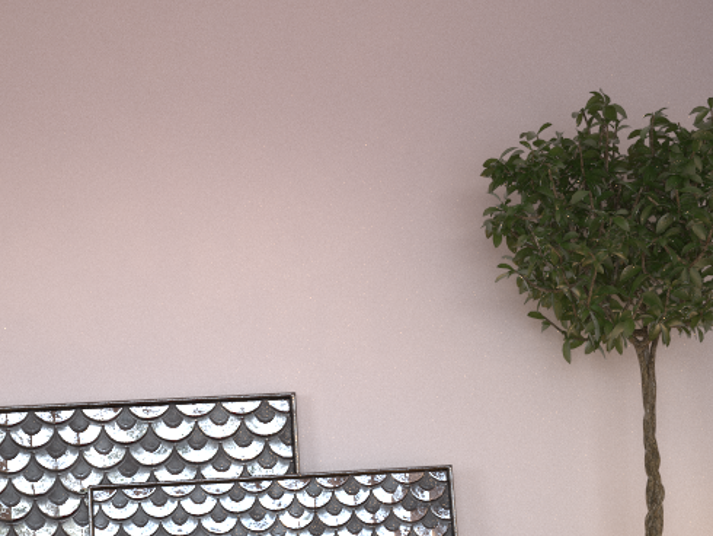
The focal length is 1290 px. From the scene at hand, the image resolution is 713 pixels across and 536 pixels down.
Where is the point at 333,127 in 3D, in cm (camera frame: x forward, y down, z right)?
(386, -41, -7)

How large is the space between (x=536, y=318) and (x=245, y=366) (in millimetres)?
849

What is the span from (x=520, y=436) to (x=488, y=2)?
1307mm

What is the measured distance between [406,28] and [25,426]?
63.8 inches

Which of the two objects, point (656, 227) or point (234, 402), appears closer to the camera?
point (656, 227)

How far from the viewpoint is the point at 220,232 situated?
3.76 meters

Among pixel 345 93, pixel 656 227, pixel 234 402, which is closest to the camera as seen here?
pixel 656 227

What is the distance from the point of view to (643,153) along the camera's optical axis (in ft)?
11.5

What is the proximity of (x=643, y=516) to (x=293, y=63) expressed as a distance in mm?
1715

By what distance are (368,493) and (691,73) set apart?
64.7 inches

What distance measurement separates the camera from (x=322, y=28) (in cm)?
388

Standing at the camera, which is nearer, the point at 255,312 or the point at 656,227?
the point at 656,227

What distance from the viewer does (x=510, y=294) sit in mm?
3904

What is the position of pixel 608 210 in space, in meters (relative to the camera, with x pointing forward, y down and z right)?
(3.58, -0.15, 0.68)

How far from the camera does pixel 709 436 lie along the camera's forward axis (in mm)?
3974

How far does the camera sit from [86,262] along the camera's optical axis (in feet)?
12.1

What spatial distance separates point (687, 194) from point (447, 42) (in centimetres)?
97

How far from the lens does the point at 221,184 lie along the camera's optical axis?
3779 millimetres

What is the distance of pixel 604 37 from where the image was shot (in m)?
4.04

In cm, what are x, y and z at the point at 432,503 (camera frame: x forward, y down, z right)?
(362, 66, 22)

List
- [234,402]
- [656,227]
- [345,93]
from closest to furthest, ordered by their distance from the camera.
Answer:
1. [656,227]
2. [234,402]
3. [345,93]

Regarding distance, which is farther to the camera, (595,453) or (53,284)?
(595,453)

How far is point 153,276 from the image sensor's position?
3.71 m
